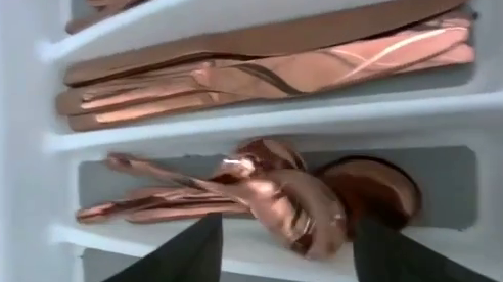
(1) Current distance from fingertips to the copper utensil at 296,36, in cm?
Solution: 9.2cm.
